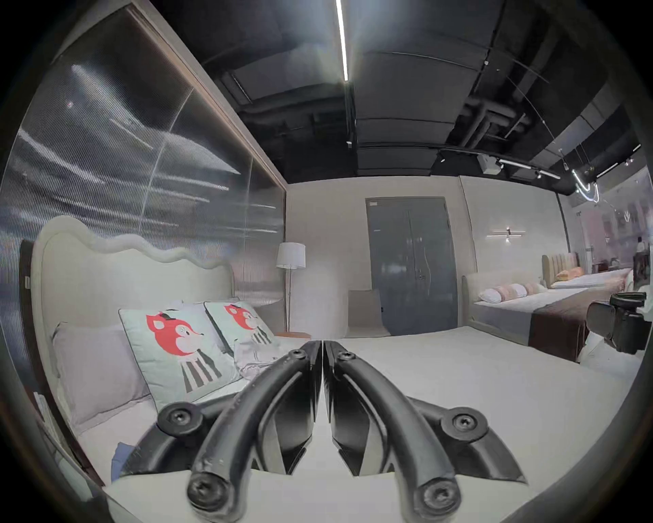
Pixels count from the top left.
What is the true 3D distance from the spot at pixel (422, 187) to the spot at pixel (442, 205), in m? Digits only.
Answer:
0.47
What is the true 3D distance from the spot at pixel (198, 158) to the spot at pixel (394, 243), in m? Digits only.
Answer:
2.80
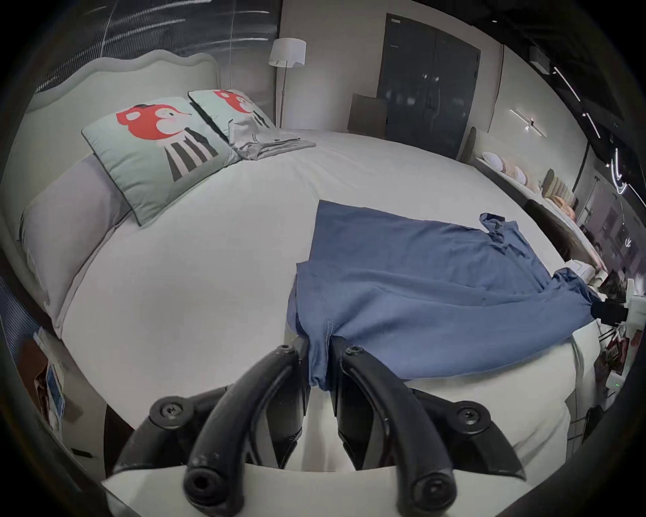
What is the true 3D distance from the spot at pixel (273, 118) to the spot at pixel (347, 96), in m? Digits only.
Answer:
1.03
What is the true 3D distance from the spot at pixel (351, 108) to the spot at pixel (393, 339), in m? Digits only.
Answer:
2.09
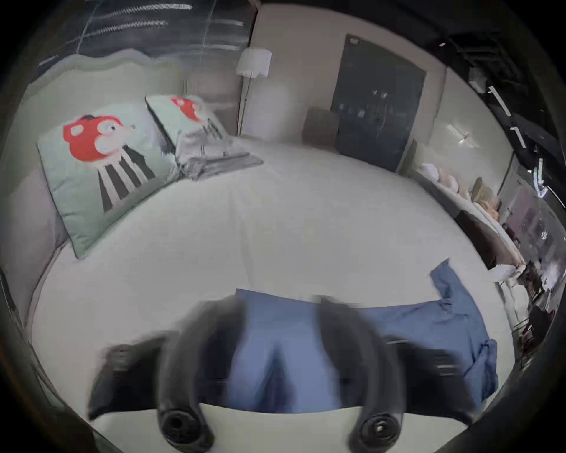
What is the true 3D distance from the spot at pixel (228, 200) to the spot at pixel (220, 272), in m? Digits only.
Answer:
0.22
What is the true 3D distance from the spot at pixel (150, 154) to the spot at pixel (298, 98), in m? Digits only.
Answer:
2.39
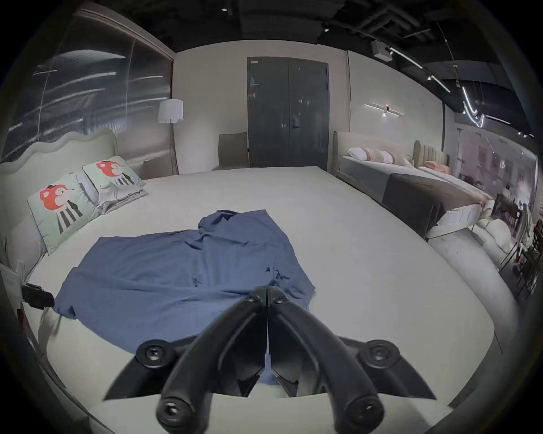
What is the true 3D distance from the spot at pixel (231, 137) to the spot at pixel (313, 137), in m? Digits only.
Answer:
1.52
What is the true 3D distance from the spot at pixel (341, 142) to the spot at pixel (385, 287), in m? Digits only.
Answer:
2.83
